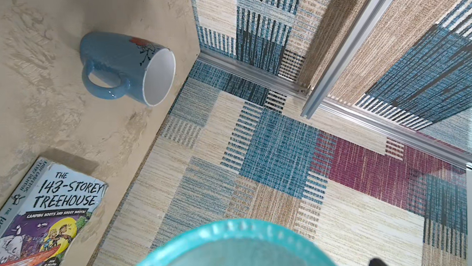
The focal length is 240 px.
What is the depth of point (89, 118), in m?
0.376
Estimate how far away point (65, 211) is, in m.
0.362
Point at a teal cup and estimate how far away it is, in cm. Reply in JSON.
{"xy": [133, 64], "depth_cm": 30.3}
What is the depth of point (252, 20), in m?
0.597
